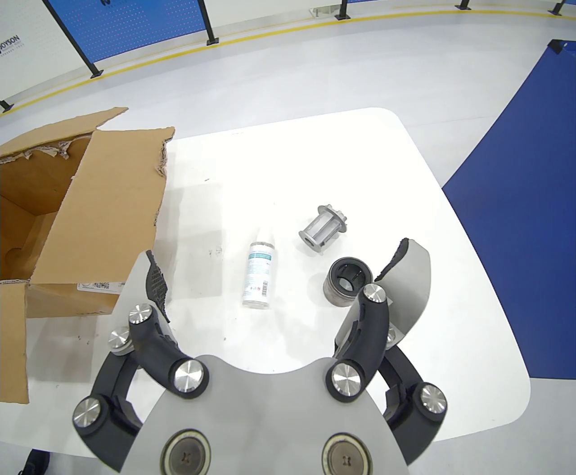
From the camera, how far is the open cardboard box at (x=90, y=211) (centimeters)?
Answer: 24.3 cm
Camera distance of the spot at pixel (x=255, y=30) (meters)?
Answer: 2.307 m
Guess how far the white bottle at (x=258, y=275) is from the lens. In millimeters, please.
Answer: 308 mm
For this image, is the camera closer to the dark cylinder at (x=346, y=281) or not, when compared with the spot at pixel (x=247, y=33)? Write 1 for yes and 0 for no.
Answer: 1
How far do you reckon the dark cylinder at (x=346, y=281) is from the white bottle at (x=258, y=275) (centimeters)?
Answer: 12.1 cm
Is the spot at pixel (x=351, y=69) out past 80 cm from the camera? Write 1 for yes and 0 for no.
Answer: 1
